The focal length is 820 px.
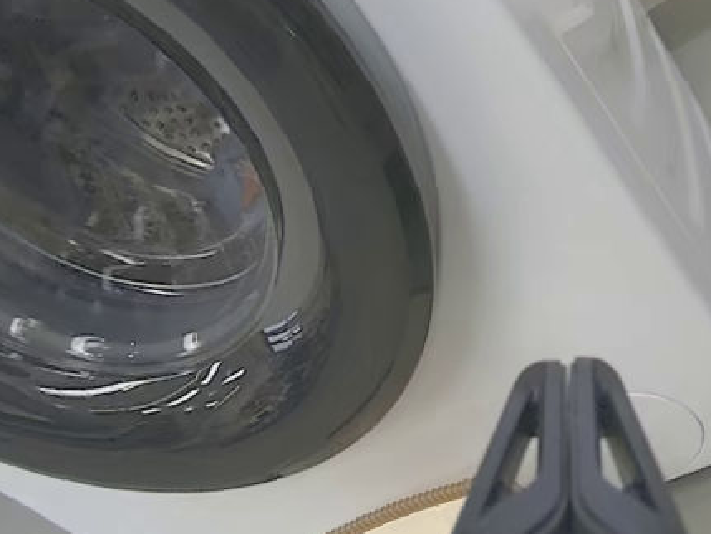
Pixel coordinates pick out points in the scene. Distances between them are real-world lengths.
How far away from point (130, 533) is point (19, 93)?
37.5cm

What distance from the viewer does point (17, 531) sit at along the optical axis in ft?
4.692

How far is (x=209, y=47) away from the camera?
1.273ft

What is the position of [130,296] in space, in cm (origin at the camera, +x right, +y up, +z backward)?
(-15.6, -2.1, -63.1)

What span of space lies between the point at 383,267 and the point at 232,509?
328mm

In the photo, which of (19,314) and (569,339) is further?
(19,314)

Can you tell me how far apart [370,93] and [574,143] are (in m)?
0.111

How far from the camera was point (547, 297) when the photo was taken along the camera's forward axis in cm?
48.3

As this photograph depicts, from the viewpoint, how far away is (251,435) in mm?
565

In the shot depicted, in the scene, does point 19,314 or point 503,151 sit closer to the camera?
point 503,151

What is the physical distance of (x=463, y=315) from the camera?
50.6 centimetres

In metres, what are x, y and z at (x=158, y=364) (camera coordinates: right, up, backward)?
(-0.129, -0.066, -0.595)

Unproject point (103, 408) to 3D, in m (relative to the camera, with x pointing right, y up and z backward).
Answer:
(-0.163, -0.095, -0.596)

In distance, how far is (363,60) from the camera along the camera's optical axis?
0.376 m

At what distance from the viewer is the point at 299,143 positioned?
41.0 cm

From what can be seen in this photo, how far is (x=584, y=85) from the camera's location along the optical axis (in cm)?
42.3

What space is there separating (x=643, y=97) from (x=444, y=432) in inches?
10.75

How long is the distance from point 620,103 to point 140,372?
0.366m

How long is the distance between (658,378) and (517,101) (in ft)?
0.728

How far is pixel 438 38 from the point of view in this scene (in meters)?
0.392
